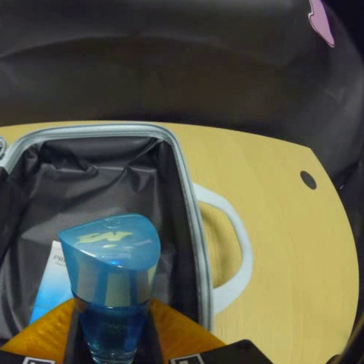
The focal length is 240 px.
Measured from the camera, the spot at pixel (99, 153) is 34.1 centimetres away.
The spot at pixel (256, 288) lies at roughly 26.0 centimetres from the camera.
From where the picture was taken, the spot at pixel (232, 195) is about 36.2 centimetres away.
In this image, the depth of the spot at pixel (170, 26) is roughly 34.9 centimetres.
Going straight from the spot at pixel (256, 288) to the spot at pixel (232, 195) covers 16.3 centimetres.
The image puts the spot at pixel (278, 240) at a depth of 31.5 centimetres.
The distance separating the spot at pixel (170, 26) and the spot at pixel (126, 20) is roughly 8.2 centimetres.
